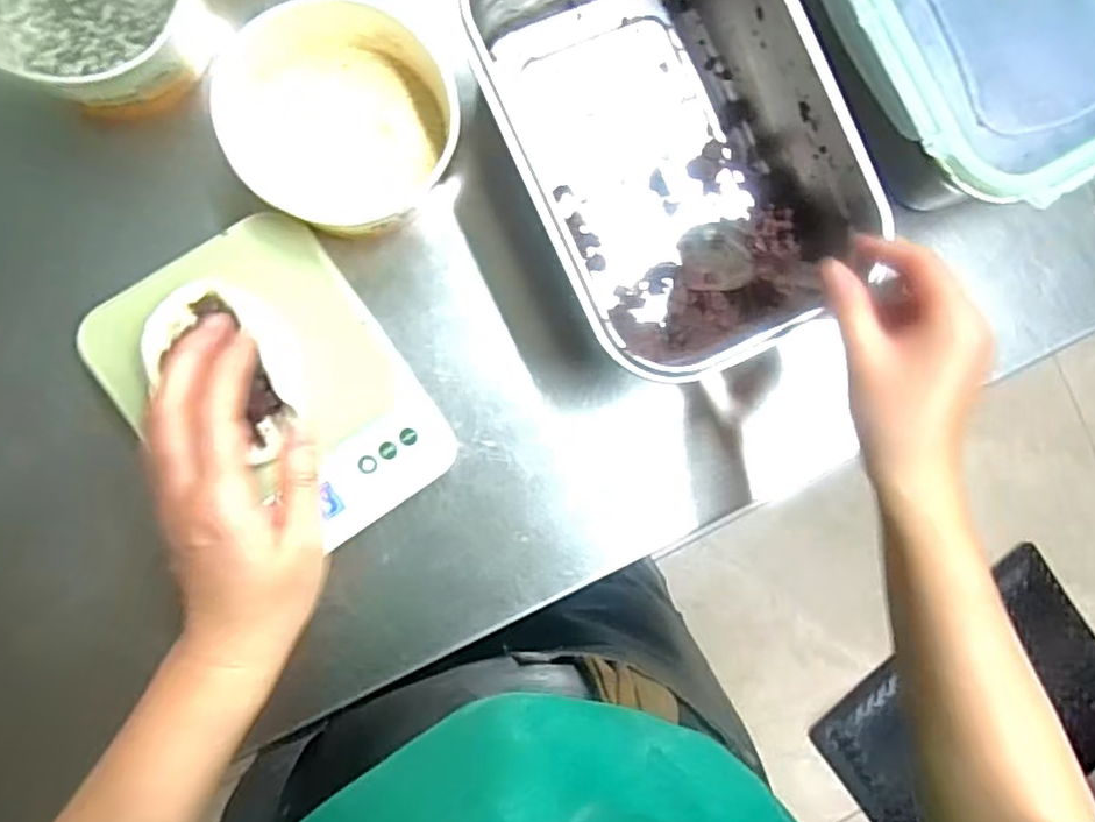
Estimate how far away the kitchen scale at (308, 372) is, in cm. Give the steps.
Endpoints: (171, 261), (365, 528)
Actual size ≈ 19.5 cm
Apparent size = sqrt((365 - 171)^2 + (528 - 261)^2) = 330 px
Focal length ≈ 740 px
Depth = focal length * actual size / apparent size = 740 * 19.5 / 330 = 43.7 cm
